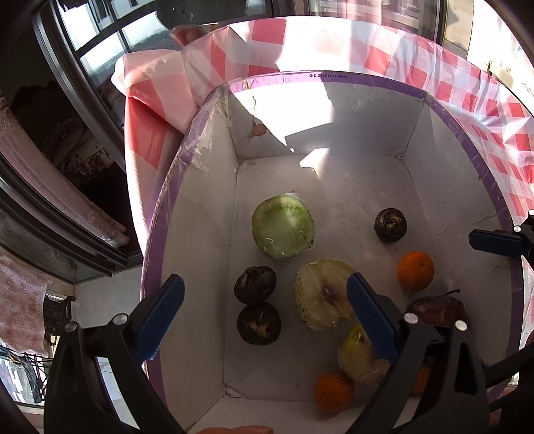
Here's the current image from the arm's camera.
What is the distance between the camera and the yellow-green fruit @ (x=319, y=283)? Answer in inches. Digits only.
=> 6.5
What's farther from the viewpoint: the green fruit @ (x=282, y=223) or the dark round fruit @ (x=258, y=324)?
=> green fruit
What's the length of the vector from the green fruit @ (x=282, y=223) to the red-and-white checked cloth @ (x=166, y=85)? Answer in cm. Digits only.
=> 15.7
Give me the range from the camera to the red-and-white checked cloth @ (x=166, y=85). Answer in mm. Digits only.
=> 117
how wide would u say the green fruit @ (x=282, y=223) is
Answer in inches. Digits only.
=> 2.3
